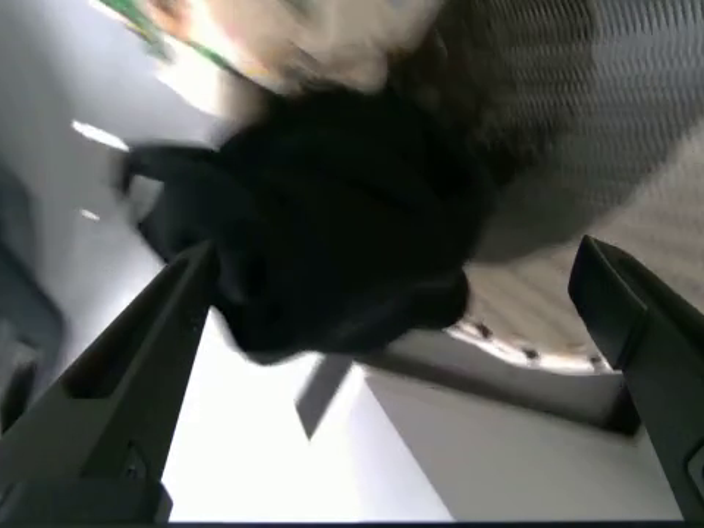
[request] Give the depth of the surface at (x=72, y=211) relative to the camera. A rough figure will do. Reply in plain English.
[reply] The surface at (x=72, y=211) sits about 559 millimetres away.
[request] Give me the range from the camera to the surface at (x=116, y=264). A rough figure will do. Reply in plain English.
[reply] Roughly 601 millimetres.
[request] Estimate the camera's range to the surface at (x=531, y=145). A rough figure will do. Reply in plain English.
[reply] Close to 589 millimetres.
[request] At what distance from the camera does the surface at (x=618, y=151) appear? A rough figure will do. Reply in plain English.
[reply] Roughly 484 millimetres.
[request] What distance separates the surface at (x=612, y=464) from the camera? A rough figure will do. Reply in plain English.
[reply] I'd say 822 millimetres.
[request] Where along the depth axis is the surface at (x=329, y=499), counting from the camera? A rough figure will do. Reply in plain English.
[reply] The depth is 652 millimetres.
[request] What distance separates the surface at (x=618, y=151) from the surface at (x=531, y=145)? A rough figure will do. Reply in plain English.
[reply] About 121 millimetres apart.
